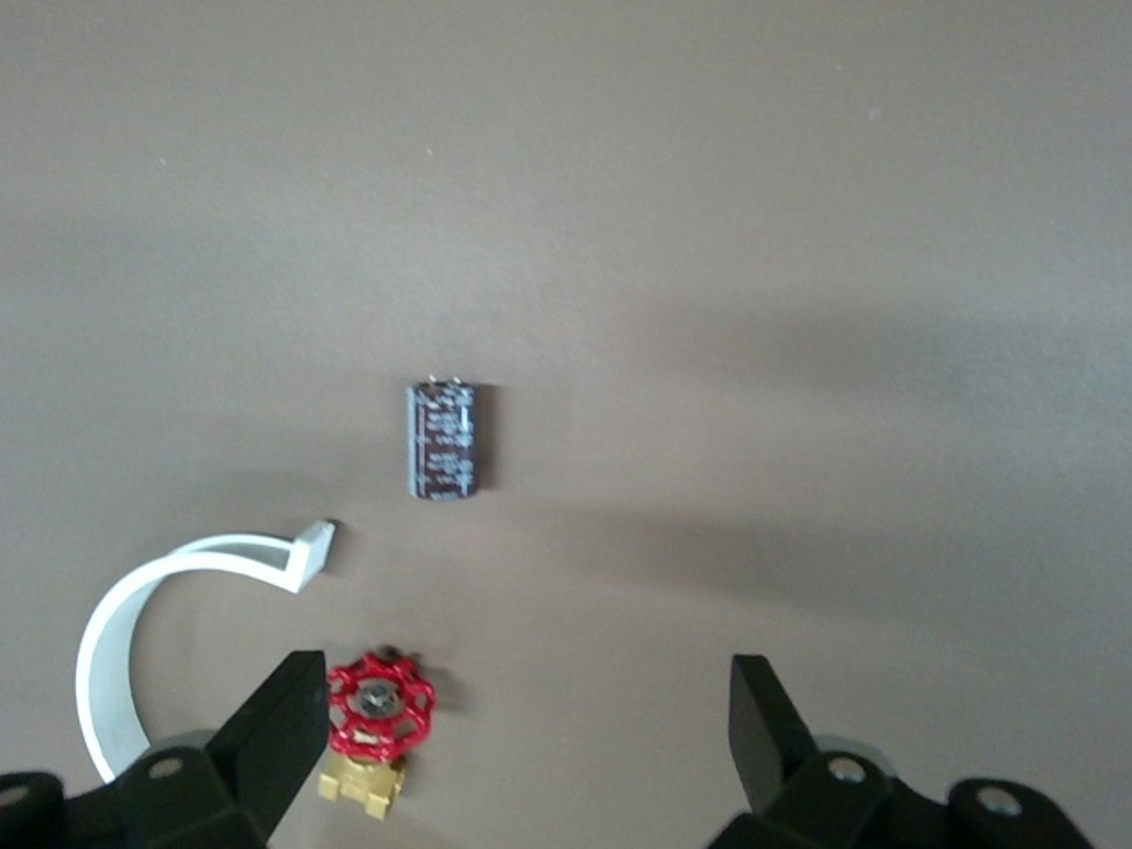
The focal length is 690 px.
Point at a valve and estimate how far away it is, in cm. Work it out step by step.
Location: (382, 703)
Endpoints: (371, 814), (384, 653)
Span in the image = √((384 - 371)² + (814 - 653)²) = 162 px
Physical span ≈ 7.4 cm
Distance from the camera = focal length · physical span / span in the image = 690 · 7.4 / 162 = 31.5 cm
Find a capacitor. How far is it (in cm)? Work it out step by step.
Location: (443, 405)
Endpoints: (441, 380), (444, 499)
Span in the image = √((444 - 441)² + (499 - 380)²) = 119 px
Physical span ≈ 4.8 cm
Distance from the camera = focal length · physical span / span in the image = 690 · 4.8 / 119 = 27.8 cm
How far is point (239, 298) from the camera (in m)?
0.305
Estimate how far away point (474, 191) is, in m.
0.284
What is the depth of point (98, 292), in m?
0.314
